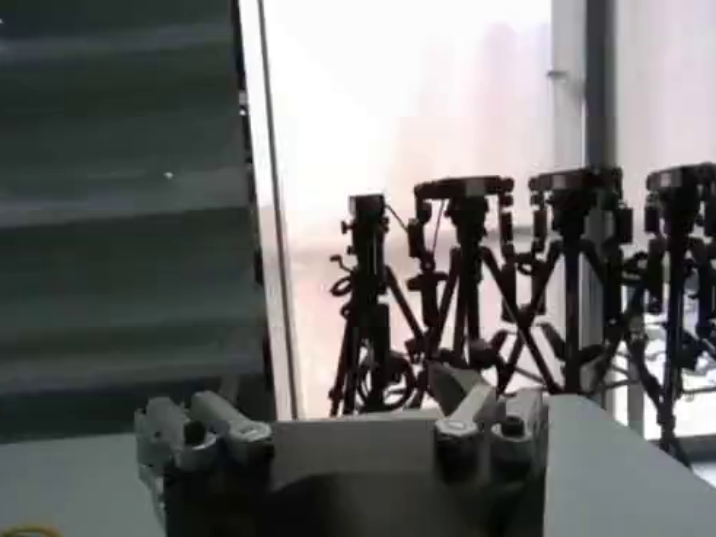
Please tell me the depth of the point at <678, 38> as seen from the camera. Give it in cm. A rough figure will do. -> About 167 cm
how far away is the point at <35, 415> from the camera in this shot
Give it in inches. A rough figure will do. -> About 53 in
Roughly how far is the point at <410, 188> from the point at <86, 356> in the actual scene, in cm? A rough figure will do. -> About 108 cm
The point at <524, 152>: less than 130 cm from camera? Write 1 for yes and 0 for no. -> 0
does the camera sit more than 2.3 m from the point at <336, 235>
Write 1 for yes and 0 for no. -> 0
